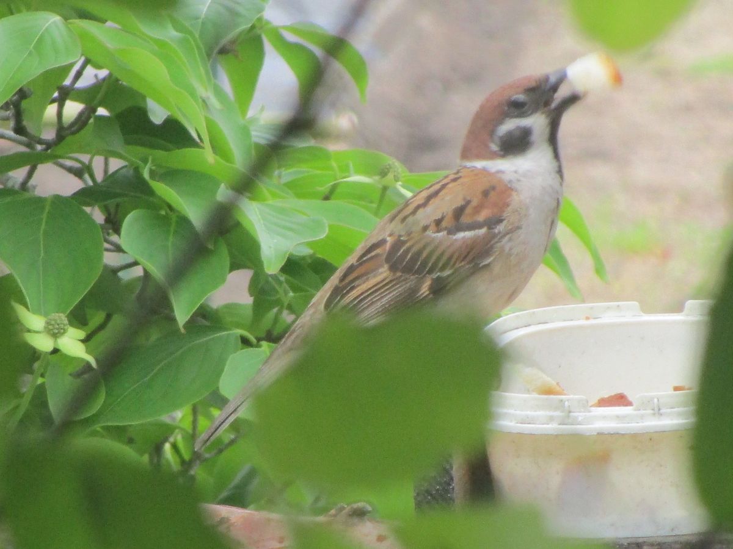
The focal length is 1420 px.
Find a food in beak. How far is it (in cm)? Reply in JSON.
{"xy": [593, 72], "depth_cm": 37.6}
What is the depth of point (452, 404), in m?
0.281
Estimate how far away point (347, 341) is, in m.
0.279
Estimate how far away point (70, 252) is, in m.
0.551
